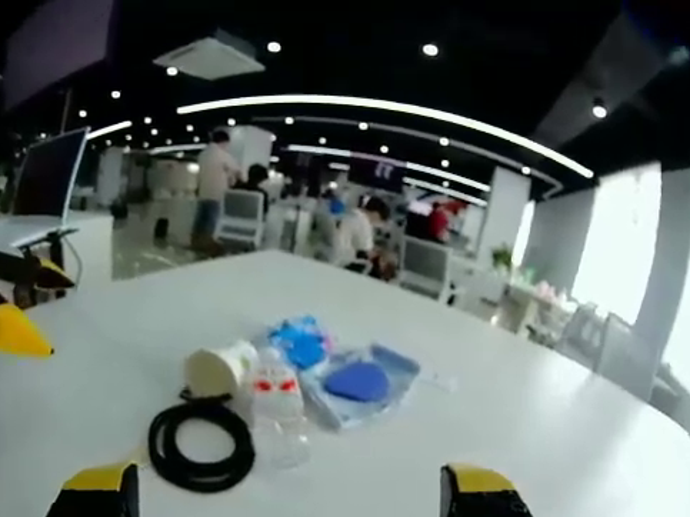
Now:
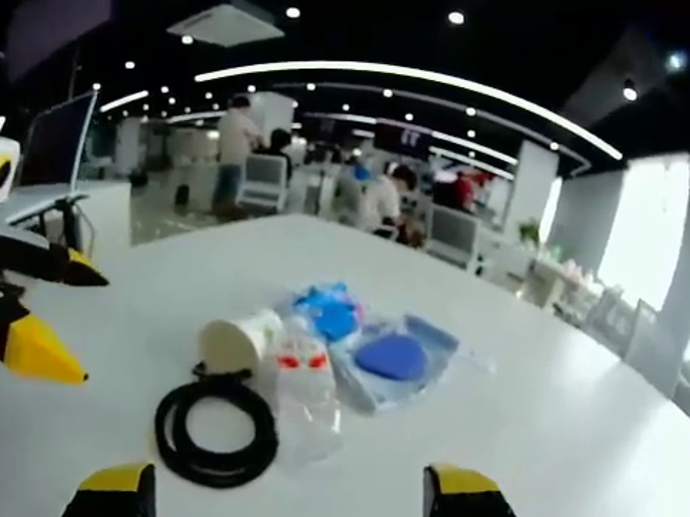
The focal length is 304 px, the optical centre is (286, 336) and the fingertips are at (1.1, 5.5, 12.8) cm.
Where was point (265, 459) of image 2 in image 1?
[244, 469]
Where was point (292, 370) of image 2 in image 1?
[265, 393]
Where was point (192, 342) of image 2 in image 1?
[177, 369]
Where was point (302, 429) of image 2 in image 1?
[274, 442]
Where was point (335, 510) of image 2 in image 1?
[306, 512]
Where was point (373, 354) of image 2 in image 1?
[340, 380]
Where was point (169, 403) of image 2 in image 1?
[159, 423]
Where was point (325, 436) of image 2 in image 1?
[295, 448]
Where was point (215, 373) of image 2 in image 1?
[199, 397]
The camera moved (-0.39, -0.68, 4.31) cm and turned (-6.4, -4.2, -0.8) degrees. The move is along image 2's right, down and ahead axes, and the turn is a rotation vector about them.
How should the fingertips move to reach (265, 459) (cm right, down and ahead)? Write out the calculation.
Match in image 1: (244, 469)
Lens distortion: too large to triangulate
Estimated depth ≈ 23.3 cm
Right of the camera ≈ -1.7 cm
Down from the camera ≈ 10.1 cm
From the fingertips = (right, down, depth) − fingertips = (-1.7, 10.1, 23.3) − (1.1, 5.5, 12.8) = (-2.8, 4.6, 10.5) cm
Would the fingertips close on that exact spot? no
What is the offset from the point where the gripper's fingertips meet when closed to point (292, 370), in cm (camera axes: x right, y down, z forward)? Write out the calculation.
Match in image 1: (265, 393)
Lens distortion: too large to triangulate
Estimated depth ≈ 26.1 cm
Right of the camera = (x − centre x) × depth ÷ focal length = (292 − 286) × 26.1 ÷ 304 = 0.5 cm
Down from the camera = (y − centre y) × depth ÷ focal length = (370 − 336) × 26.1 ÷ 304 = 2.9 cm
From the fingertips = (right, down, depth) − fingertips = (0.5, 2.9, 26.1) − (1.1, 5.5, 12.8) = (-0.6, -2.6, 13.3) cm
Would the fingertips close on that exact spot? no
